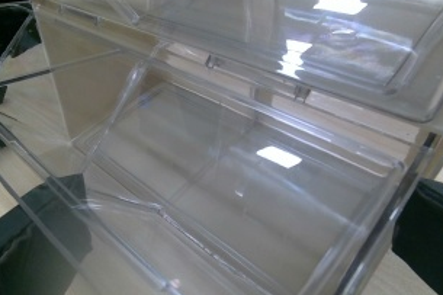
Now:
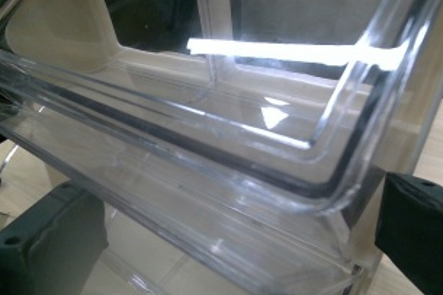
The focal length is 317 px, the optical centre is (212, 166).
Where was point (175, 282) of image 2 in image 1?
[187, 198]
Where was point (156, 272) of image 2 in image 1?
[167, 187]
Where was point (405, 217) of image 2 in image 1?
on the gripper
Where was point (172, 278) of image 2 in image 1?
[184, 193]
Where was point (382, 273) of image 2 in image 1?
hidden
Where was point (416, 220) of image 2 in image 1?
on the gripper
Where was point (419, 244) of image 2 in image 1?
on the gripper
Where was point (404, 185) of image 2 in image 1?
on the gripper
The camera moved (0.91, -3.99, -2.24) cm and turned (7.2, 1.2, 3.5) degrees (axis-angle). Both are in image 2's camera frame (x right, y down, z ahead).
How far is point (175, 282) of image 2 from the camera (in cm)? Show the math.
Same point in image 1: (187, 198)
Lens distortion: small
Without the rotation = (187, 198) rotated by (-7.2, -1.2, -3.5) degrees = (183, 241)
Disparity in y = 241 - 282 = -41 px
Pixels from centre = 241 - 166 = 75 px
Depth = (focal length * move down - pixels from centre * move ahead) / disparity = (317 * (-3.99) - 75 * (-2.24)) / (-41) = (-1264.83 - (-168)) / (-41) = -1096.83 / (-41) = 26.8 cm
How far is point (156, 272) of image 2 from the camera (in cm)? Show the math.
Same point in image 1: (167, 187)
Lens distortion: small
Without the rotation = (167, 187) rotated by (-7.2, -1.2, -3.5) degrees = (162, 231)
Disparity in y = 231 - 272 = -41 px
Pixels from centre = 231 - 166 = 65 px
Depth = (focal length * move down - pixels from centre * move ahead) / disparity = (317 * (-3.99) - 65 * (-2.24)) / (-41) = (-1264.83 - (-145.6)) / (-41) = -1119.23 / (-41) = 27.3 cm
